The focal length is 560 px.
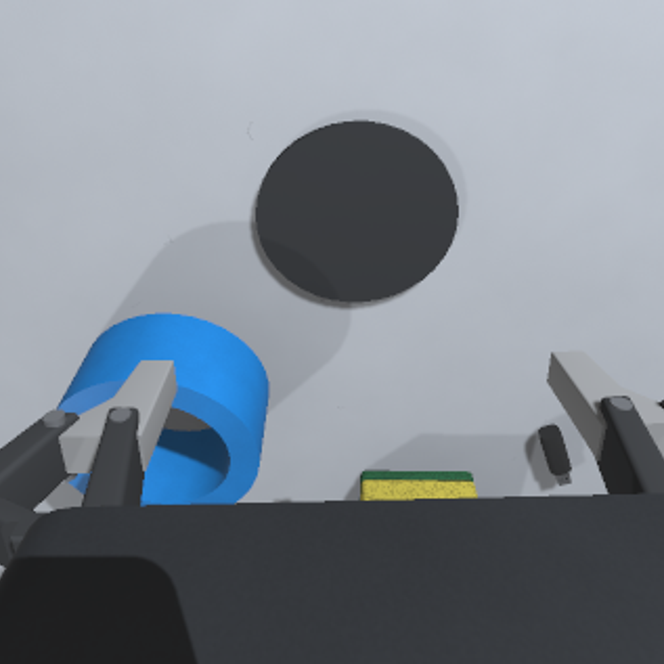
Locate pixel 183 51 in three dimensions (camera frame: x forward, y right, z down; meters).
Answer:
(0.208, -0.060, -0.113)

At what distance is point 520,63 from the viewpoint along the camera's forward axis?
0.21 metres

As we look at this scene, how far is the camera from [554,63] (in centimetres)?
21.1

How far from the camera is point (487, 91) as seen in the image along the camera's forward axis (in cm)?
21.8

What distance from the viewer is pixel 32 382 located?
0.33 m

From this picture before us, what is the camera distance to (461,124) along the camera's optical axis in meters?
0.23

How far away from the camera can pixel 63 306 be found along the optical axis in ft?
0.96

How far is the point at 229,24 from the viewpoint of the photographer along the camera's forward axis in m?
0.20

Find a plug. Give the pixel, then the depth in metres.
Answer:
(556,453), 0.349 metres

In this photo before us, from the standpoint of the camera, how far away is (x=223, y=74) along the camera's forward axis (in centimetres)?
21.4

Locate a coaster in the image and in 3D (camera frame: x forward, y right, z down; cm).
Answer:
(357, 212), at (25.1, 1.2, -5.6)
